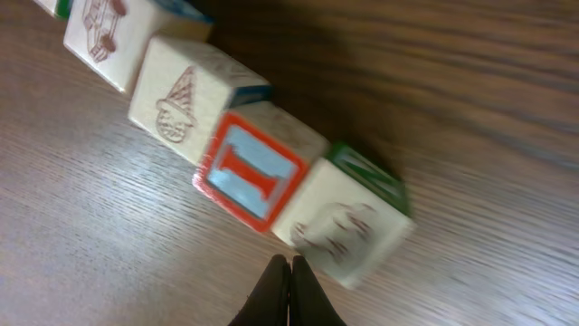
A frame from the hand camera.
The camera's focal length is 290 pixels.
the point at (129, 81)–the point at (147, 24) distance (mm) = 19
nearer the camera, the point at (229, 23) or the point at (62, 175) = point at (229, 23)
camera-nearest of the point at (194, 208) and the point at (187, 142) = point at (187, 142)
